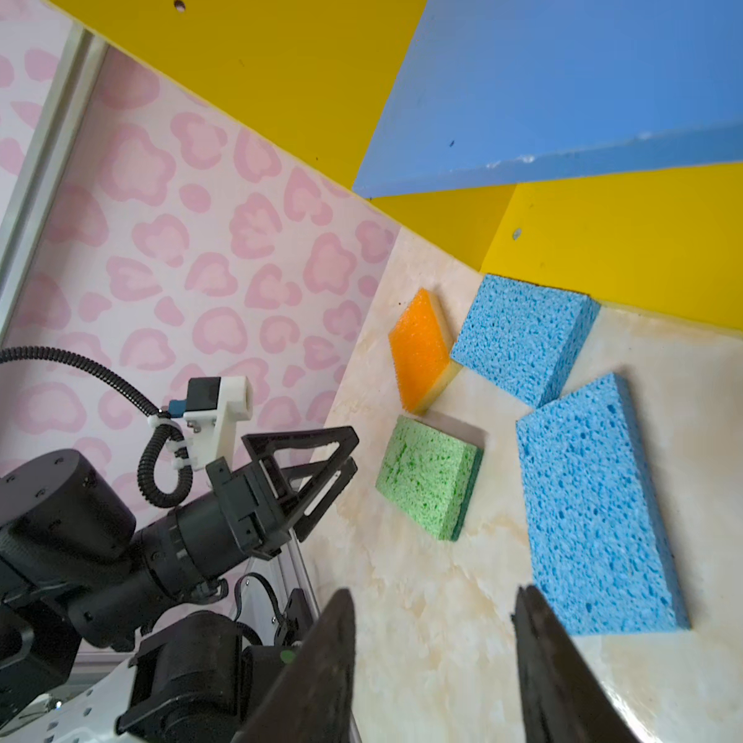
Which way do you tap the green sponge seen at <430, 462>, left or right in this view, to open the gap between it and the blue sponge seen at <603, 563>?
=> left
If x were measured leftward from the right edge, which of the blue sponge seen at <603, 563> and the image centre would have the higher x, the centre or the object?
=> the centre
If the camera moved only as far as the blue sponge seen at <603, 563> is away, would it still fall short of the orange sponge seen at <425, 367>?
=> yes
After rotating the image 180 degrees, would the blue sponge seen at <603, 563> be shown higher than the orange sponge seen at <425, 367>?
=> yes
